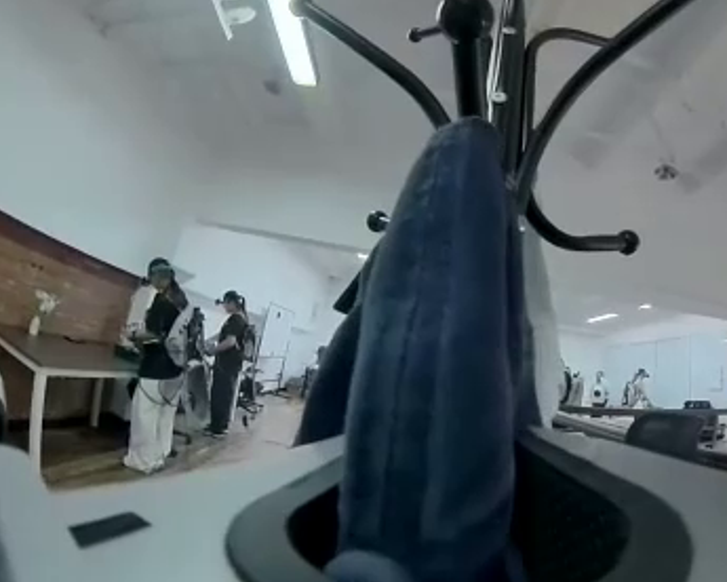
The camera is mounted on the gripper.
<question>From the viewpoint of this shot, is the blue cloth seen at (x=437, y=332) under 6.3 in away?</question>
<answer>yes</answer>
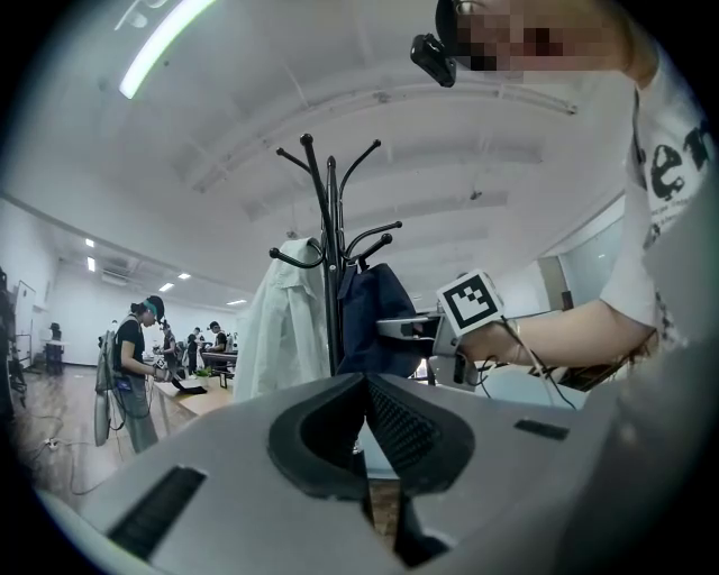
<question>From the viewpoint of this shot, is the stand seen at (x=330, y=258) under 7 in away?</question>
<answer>no</answer>
